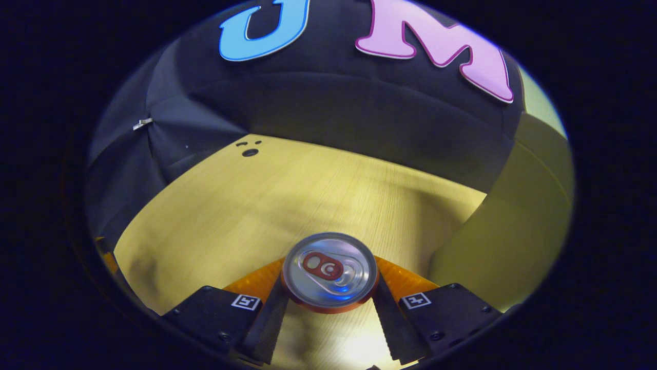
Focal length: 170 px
Let me know the depth of the round aluminium pop can at 330,272. -> 3.7 in
Point 441,233 is how far from the camera? -> 10.4 in
If I'm looking through this camera, how far away is point 427,284? -> 3.0 in
